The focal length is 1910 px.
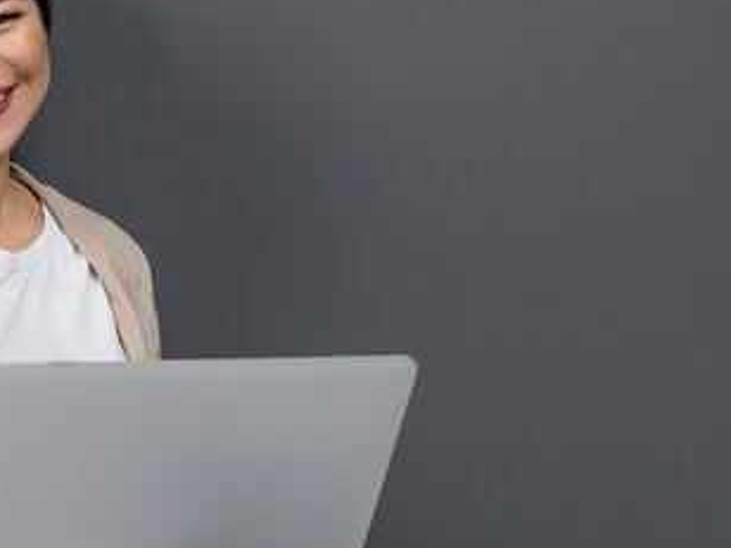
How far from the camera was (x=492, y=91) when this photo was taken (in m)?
2.08

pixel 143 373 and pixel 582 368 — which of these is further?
pixel 582 368

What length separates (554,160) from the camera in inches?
83.1

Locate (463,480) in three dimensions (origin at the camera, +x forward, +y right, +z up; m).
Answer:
(2.11, 0.11, -0.23)

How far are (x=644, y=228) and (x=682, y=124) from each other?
125 mm

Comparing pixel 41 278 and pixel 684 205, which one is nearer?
pixel 41 278

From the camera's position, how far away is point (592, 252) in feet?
6.99

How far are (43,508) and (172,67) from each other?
81cm

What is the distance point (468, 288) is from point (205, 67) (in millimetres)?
380

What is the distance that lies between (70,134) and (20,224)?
0.75ft

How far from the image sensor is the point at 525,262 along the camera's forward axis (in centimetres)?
211

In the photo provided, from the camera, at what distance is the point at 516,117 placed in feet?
6.87

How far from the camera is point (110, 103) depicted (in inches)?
76.1

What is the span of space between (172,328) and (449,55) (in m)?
0.42

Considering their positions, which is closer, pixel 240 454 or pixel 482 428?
pixel 240 454

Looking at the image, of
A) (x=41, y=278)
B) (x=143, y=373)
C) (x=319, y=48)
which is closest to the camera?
(x=143, y=373)

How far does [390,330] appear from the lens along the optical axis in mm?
2051

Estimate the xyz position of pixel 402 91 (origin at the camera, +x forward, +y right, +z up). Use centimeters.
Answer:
(204, 4, 20)

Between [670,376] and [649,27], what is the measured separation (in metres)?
0.39

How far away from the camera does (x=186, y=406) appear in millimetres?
1263

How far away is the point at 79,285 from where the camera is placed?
172 cm

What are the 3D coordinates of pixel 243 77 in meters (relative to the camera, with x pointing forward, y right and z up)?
(1.98, -0.13, 0.21)

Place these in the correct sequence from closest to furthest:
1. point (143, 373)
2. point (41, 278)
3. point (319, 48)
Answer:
point (143, 373) < point (41, 278) < point (319, 48)
